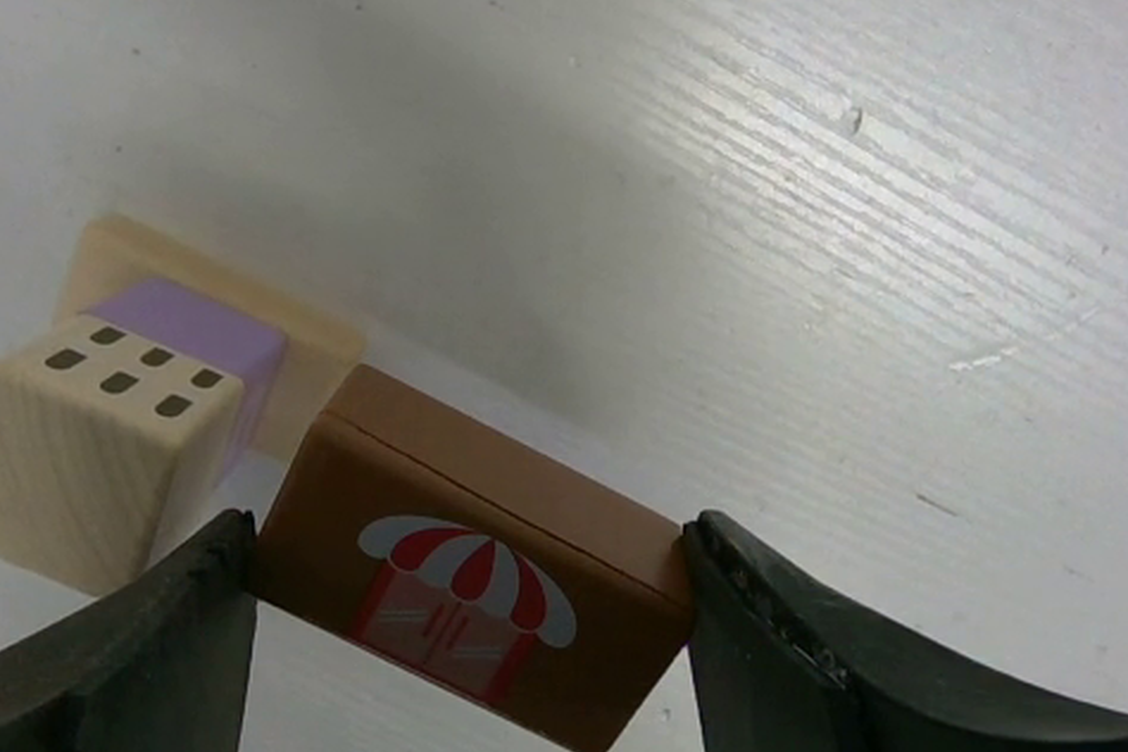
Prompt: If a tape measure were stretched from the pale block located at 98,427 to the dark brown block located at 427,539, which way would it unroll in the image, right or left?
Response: Right

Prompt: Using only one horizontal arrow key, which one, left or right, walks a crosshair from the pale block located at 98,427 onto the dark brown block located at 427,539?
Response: Right

